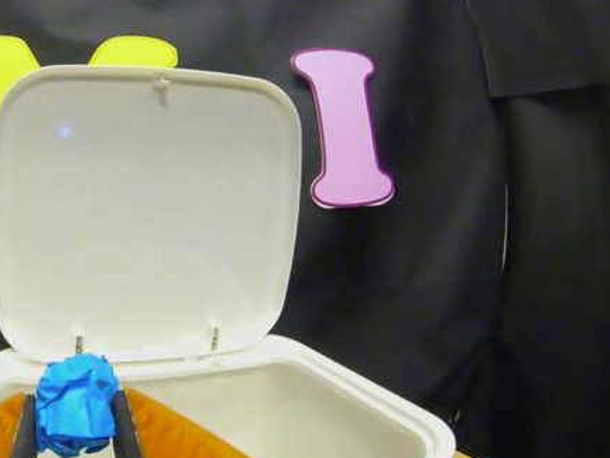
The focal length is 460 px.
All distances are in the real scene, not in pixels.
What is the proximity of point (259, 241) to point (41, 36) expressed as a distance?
0.533m

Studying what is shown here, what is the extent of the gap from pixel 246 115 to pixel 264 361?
173mm

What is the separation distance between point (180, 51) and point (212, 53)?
55 mm

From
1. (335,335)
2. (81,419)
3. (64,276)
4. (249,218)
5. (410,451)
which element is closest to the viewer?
(81,419)

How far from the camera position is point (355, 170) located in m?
0.756

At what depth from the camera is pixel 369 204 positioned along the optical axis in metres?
0.775

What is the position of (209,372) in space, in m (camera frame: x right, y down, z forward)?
(-0.053, 0.101, 0.267)

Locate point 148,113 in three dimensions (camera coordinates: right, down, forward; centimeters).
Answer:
(-8.3, -7.3, 23.0)

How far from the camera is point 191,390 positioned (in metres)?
0.263

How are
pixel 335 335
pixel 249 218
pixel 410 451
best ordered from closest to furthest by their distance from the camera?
pixel 410 451 < pixel 249 218 < pixel 335 335

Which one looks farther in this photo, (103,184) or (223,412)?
(223,412)

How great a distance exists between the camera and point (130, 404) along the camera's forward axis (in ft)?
0.426

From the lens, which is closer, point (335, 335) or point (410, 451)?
point (410, 451)

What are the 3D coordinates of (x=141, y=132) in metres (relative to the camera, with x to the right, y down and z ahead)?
(-0.087, -0.061, 0.231)

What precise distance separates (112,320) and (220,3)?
2.182ft

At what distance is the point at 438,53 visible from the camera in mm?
809

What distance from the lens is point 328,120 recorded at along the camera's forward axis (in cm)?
73.3

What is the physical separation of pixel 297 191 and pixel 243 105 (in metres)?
0.070

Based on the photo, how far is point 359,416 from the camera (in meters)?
0.222

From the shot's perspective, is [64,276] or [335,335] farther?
[335,335]

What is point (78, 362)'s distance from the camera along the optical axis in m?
0.136

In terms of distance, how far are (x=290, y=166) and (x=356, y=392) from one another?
155 mm

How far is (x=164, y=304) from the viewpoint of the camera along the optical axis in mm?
259
